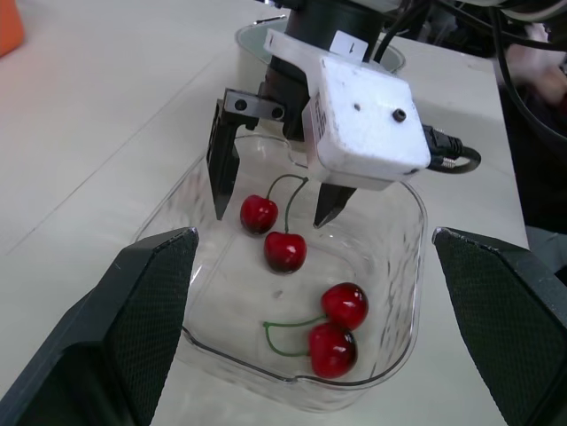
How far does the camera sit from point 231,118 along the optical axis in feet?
0.608

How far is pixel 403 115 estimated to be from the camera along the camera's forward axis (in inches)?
5.47

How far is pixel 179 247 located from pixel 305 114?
8.7cm

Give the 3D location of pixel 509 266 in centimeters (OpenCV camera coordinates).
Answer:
(4.6, 1.1, 7.0)

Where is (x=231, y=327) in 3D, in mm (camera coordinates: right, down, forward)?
(-36, 78, 233)

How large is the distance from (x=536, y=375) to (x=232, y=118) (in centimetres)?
16.3

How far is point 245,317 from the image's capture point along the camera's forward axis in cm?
23.9

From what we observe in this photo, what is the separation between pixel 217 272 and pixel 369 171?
0.163 metres

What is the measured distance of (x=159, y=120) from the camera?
0.372m

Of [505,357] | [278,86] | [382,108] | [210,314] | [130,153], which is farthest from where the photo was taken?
[130,153]

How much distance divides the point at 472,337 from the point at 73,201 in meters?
0.305

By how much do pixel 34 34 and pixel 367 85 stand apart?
0.515 m

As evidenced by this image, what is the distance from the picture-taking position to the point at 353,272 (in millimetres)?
272

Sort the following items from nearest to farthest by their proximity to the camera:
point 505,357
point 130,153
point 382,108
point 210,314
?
point 505,357 → point 382,108 → point 210,314 → point 130,153

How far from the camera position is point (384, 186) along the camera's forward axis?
0.470 ft

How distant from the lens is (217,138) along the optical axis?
196mm

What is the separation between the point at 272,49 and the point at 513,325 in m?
0.156

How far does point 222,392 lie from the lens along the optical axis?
20.7cm

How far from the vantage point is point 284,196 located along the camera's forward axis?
1.030ft

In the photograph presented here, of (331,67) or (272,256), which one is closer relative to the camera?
(331,67)

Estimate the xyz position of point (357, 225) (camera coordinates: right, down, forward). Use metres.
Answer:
(0.062, 0.013, 0.304)

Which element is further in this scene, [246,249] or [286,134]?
[246,249]

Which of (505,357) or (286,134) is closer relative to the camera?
(505,357)
